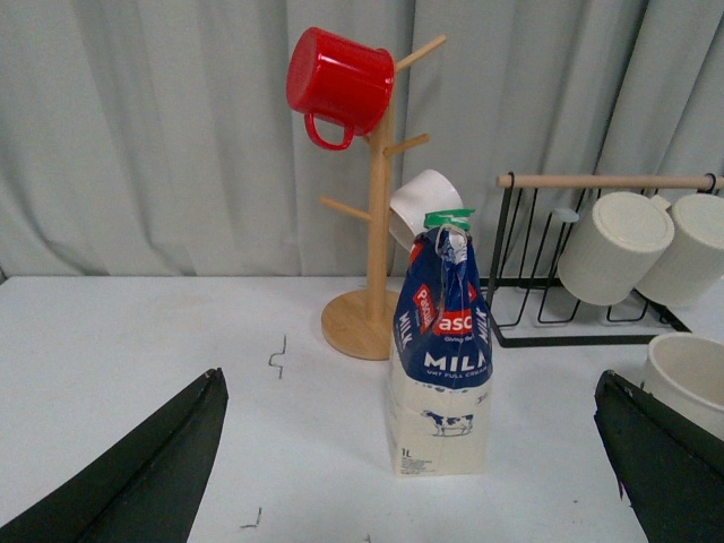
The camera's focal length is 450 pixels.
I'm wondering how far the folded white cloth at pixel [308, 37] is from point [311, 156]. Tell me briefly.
I can't spot any folded white cloth.
Point to the milk.
[444, 352]
please estimate depth for point [103, 127]
Tell me briefly.
The camera is 19.1 inches from point [103, 127].
Estimate depth: point [417, 29]. Tell me briefly.
Approximately 17.5 inches.
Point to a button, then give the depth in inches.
I don't see any button in this image.
